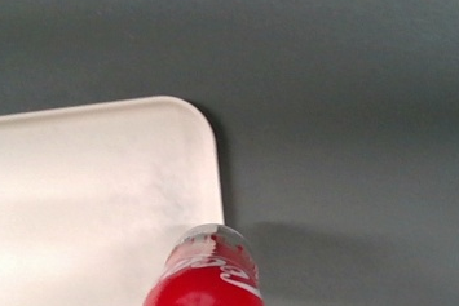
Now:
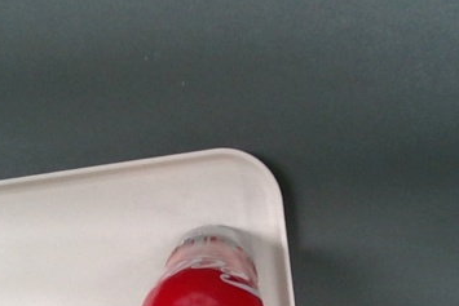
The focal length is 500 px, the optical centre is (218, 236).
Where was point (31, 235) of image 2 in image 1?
[0, 170]
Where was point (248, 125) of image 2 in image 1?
[189, 77]
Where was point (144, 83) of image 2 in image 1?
[98, 35]
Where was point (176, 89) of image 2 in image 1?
[126, 42]
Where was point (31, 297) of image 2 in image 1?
[0, 224]
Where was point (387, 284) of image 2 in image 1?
[306, 220]
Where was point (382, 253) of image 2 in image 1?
[302, 193]
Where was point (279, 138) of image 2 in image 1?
[216, 89]
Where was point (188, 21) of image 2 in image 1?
out of view
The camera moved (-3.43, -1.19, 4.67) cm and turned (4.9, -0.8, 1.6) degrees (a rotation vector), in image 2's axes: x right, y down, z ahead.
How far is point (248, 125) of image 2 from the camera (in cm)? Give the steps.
Match in image 1: (189, 77)
Lens distortion: small
Without the rotation = (189, 77) rotated by (-4.9, 0.8, -1.6) degrees = (193, 124)
Disparity in x = 193 - 248 = -55 px
Pixels from centre = 193 - 218 = -25 px
Depth = (focal length · move right - pixels from centre · move ahead) / disparity = (500 · (-3.43) - (-25) · 4.67) / (-55) = (-1715 - (-116.75)) / (-55) = -1598.25 / (-55) = 29.1 cm
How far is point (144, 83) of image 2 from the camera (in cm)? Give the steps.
Match in image 1: (98, 35)
Lens distortion: small
Without the rotation = (98, 35) rotated by (-4.9, 0.8, -1.6) degrees = (104, 87)
Disparity in x = 104 - 144 = -40 px
Pixels from centre = 104 - 218 = -114 px
Depth = (focal length · move right - pixels from centre · move ahead) / disparity = (500 · (-3.43) - (-114) · 4.67) / (-40) = (-1715 - (-532.38)) / (-40) = -1182.62 / (-40) = 29.6 cm
